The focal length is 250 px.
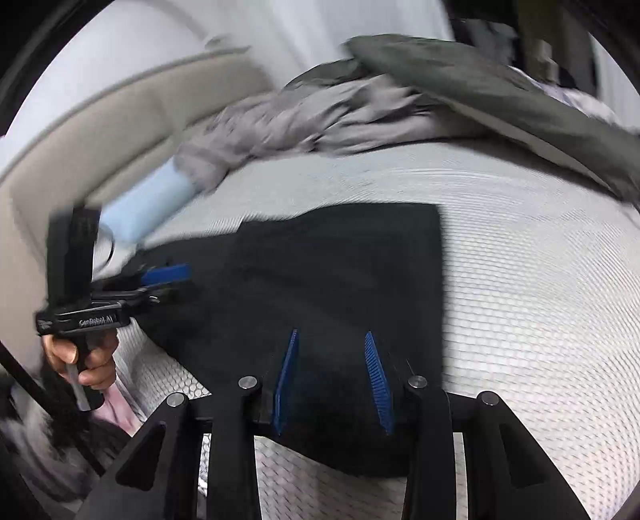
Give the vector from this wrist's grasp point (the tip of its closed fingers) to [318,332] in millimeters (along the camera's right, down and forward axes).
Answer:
(-9, 19, 78)

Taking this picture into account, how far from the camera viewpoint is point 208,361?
0.218 metres

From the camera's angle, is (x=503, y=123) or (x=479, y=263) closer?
(x=479, y=263)

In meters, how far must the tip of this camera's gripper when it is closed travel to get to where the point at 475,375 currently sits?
0.139

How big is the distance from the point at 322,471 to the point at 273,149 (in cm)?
83.1

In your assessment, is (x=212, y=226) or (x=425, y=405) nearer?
(x=425, y=405)

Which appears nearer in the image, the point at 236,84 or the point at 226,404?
the point at 226,404

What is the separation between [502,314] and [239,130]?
0.903 meters

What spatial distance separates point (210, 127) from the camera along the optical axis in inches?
29.71

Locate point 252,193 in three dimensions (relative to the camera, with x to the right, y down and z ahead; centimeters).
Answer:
(-19.2, -19.4, 58.0)

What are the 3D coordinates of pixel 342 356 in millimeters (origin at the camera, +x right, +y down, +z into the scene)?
(12, 69, 185)

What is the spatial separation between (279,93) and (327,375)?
109.8 cm

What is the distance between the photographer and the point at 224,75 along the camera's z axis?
1.202 meters

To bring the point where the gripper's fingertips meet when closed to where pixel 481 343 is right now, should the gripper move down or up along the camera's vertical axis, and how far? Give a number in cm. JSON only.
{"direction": "down", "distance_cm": 3.1}

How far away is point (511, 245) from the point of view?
243mm

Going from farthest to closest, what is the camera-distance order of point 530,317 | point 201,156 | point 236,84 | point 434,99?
point 236,84, point 201,156, point 434,99, point 530,317

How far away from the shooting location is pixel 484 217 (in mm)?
293

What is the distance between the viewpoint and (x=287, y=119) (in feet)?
2.120

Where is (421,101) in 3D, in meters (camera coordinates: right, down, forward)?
(0.245, -0.437, 0.484)

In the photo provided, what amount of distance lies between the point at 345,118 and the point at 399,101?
0.156 metres

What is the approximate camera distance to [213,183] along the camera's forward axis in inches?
29.17

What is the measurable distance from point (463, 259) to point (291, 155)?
649mm

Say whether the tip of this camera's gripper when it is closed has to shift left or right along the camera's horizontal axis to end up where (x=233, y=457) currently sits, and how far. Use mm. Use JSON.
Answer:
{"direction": "left", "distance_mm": 26}

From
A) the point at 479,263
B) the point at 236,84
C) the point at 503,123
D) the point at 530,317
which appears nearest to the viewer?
the point at 530,317

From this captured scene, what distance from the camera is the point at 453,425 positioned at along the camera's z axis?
0.061 meters

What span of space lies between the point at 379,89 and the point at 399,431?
2.285 feet

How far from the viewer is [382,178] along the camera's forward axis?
449 mm
